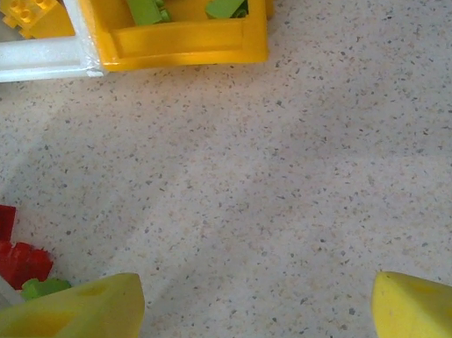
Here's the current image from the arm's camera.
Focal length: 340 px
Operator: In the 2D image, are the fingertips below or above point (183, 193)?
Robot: The fingertips appear below point (183, 193) in the 2D image.
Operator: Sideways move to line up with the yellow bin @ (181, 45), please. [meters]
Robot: Something like 0.050 m to the left.
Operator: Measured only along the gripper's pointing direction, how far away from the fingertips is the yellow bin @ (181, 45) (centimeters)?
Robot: Estimated 17.5 cm.
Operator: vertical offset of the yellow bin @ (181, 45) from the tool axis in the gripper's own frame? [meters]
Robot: Move 0.041 m up.
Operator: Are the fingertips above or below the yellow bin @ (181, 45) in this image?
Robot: In the image, the fingertips are below the yellow bin @ (181, 45).
